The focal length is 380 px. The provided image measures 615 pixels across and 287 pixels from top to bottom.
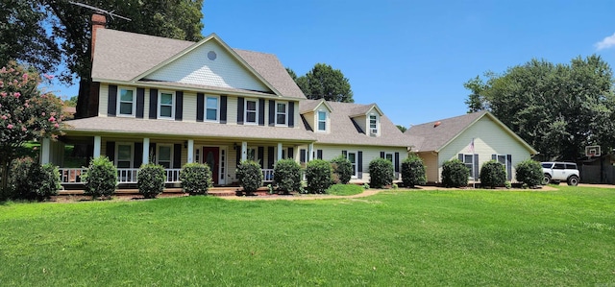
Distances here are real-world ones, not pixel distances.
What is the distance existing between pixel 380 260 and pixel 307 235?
225 centimetres

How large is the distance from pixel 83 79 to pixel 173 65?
1287 centimetres

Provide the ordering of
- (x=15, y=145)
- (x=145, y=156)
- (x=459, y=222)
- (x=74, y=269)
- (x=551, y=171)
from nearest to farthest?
(x=74, y=269)
(x=459, y=222)
(x=15, y=145)
(x=145, y=156)
(x=551, y=171)

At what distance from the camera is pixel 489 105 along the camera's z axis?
49.4 m

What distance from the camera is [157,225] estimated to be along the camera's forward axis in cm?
943

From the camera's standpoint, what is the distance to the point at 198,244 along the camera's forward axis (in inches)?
295

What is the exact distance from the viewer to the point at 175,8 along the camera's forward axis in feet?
102

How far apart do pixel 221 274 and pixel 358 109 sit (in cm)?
2382

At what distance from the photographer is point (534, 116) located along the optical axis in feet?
117

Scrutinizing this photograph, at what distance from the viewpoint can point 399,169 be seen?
27219 mm

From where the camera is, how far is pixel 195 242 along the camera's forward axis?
7.65 m

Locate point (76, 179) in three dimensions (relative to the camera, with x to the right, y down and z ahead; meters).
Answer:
(-10.22, 1.61, 16.88)

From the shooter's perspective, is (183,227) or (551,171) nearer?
(183,227)

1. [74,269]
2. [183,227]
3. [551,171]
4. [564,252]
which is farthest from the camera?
[551,171]

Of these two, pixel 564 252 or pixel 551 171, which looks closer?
pixel 564 252

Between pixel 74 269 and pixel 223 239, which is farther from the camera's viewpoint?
pixel 223 239

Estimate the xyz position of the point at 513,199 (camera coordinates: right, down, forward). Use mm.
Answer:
(9613, 2599, 17797)

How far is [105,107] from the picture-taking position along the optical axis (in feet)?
58.5

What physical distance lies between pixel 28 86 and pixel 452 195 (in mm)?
18550

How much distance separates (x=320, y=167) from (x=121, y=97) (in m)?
10.1

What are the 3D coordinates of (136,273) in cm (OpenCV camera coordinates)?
(-254, 193, 568)

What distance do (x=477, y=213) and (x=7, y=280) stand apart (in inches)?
479

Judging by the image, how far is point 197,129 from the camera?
18.4 meters
